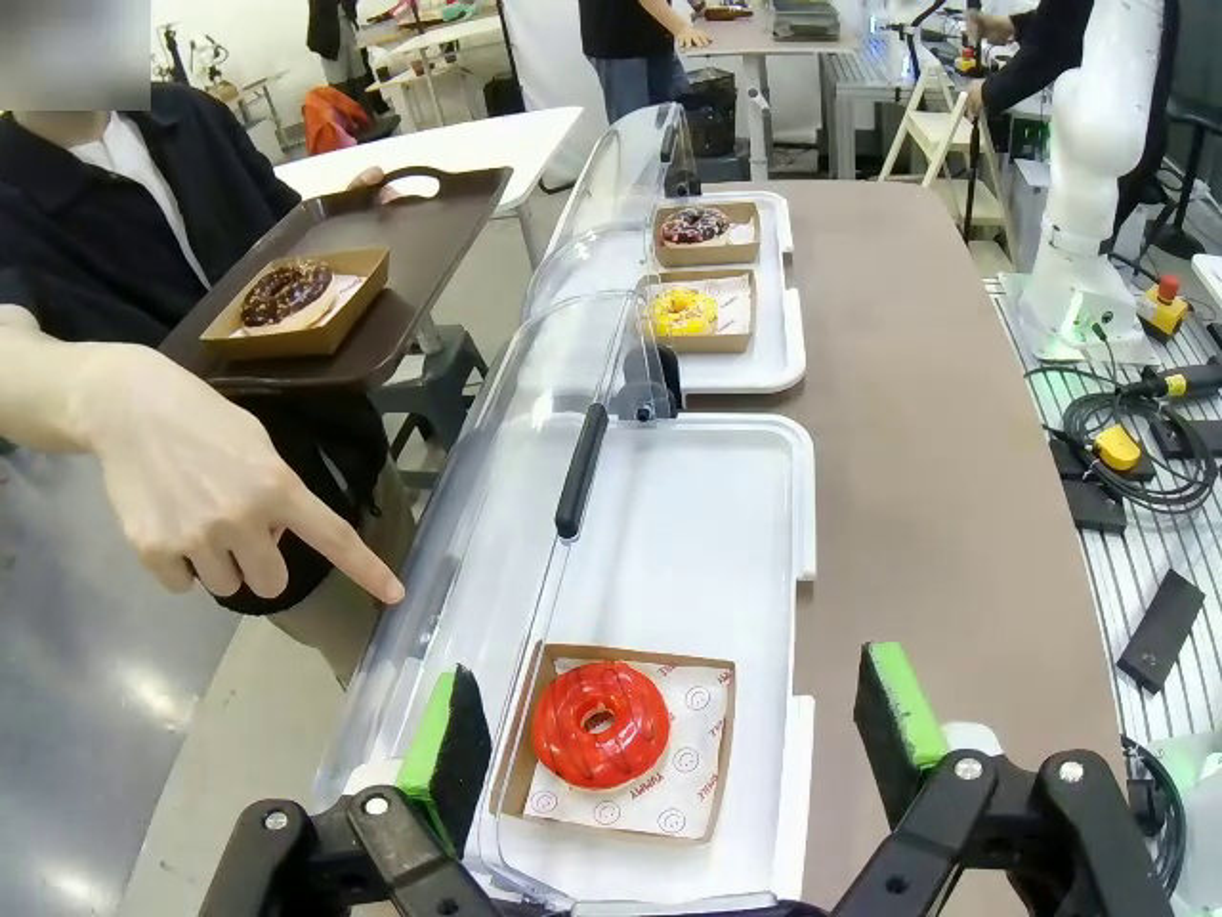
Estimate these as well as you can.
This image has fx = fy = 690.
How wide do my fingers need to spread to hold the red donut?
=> 9.1 cm.
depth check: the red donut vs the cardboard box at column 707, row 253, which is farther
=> The cardboard box.
